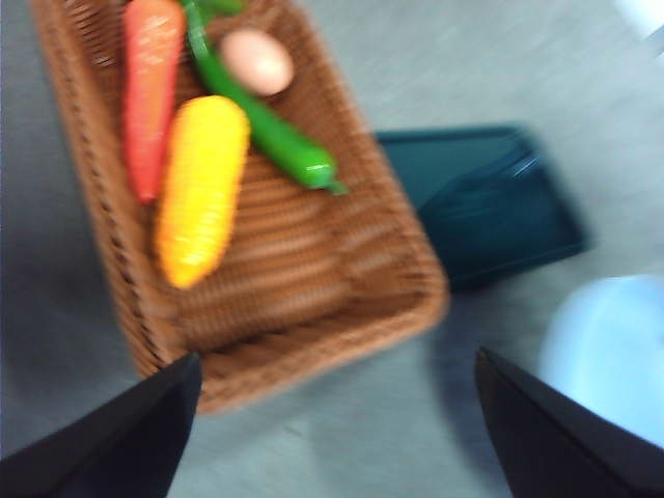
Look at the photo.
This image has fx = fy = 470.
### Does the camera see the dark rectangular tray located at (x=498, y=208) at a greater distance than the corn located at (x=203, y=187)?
yes

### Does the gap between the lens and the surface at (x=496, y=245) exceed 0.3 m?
yes

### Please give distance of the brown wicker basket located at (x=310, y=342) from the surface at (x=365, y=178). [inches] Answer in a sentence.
The surface at (x=365, y=178) lies at a distance from the brown wicker basket located at (x=310, y=342) of about 5.3 in.

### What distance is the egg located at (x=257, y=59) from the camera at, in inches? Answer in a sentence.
Measured from the camera, the egg located at (x=257, y=59) is 14.5 in away.

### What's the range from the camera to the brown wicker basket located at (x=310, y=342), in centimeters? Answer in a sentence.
In this image, the depth of the brown wicker basket located at (x=310, y=342) is roughly 27.5 cm.

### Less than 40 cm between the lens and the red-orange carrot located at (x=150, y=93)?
yes

